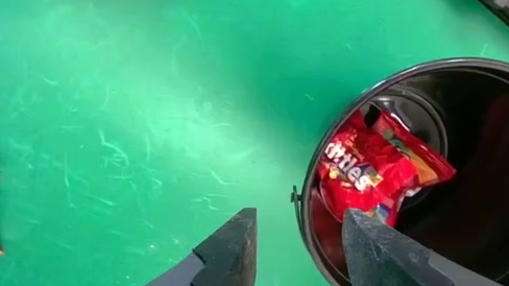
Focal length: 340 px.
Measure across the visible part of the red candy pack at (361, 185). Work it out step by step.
Actual span ≈ 8.9 cm
Edge pixels: (333, 214), (412, 135)
Span in the image = sqrt((412 - 333)^2 + (214 - 135)^2) = 112 px
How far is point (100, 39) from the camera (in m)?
0.26
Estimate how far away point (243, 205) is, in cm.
29.8
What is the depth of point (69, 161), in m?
0.29
